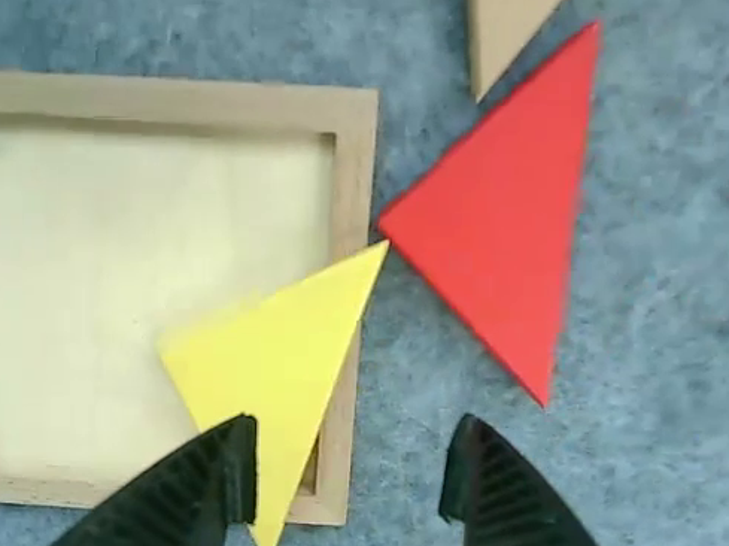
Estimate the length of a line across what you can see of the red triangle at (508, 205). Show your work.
True span ≈ 4.3 cm
Edges: (406, 193), (576, 214)
Span in pixels = sqrt((576 - 406)^2 + (214 - 193)^2) = 171 px
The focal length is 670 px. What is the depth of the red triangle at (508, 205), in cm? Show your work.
Distance from the camera = focal length * true span / span in pixels = 670 * 4.3 / 171 = 16.8 cm
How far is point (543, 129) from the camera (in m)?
0.163
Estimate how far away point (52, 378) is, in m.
0.197
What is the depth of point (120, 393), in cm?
19.7
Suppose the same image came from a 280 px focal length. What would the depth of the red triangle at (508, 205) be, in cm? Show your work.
Distance from the camera = focal length * true span / span in pixels = 280 * 4.3 / 171 = 7.0 cm
